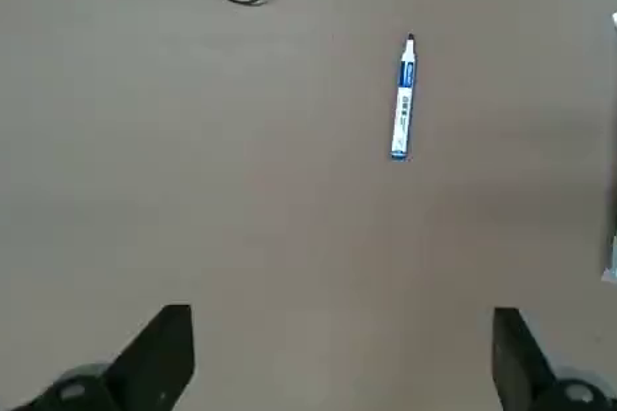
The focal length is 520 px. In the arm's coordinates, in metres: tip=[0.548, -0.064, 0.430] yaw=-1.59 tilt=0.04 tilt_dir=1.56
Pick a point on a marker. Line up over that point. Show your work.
Marker: at (401, 101)
Spot straight below the gripper: (387, 144)
Gap right in the image ~ 0.016 m
Gap up in the image ~ 0.048 m
Image right, in the arm's axes = (cos(yaw), sin(yaw)) = (cos(-1.59), sin(-1.59)) = (-0.019, -1.000)
Image up, in the arm's axes = (-sin(yaw), cos(yaw)) = (1.000, -0.019)
Move = gap right * image right + gap up * image up = 0.016 * (-0.019, -1.000) + 0.048 * (1.000, -0.019) = (0.048, -0.017) m
Target = tip + move = (0.548, -0.064) + (0.048, -0.017) = (0.596, -0.081) m
Distance to move = sqrt(0.048**2 + (-0.017)**2) = 0.051 m
Lined up to begin with (within 0.02 m)? 0.051 >= 0.02, so no
